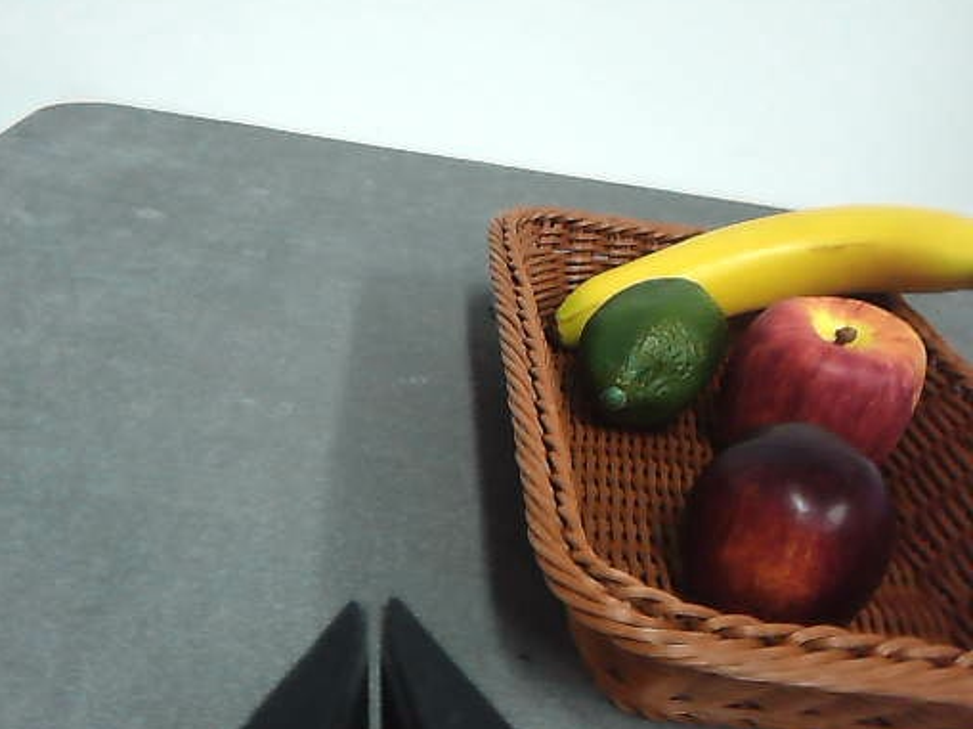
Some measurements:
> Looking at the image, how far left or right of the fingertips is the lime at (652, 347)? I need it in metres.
right: 0.109 metres
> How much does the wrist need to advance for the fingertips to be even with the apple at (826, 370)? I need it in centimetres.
19.8 centimetres
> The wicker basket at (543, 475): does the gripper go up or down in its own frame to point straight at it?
down
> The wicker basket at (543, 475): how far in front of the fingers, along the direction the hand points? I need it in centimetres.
12.5 centimetres
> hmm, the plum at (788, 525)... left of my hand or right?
right
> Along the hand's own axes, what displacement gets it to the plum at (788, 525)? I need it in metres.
right: 0.120 metres, down: 0.048 metres, forward: 0.124 metres
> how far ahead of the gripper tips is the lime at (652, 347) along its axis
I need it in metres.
0.230 metres
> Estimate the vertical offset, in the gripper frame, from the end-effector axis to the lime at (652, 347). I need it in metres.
down: 0.024 metres
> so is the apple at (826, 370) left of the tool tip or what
no
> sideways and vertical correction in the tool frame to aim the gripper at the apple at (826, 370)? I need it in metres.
right: 0.163 metres, down: 0.024 metres
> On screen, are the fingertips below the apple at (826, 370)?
yes
